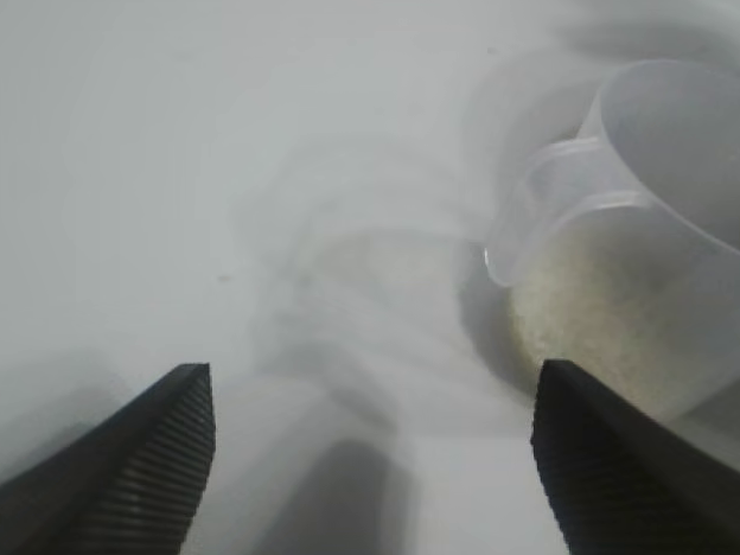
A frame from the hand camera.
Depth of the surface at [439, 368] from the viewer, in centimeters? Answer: 18.1cm.
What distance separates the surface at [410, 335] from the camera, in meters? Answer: 0.186m.
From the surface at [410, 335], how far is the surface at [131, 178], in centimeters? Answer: 10.6cm.
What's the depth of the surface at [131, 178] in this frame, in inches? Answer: 8.0in.
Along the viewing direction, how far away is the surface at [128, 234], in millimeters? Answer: 192mm.
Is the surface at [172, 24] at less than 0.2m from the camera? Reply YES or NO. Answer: NO.
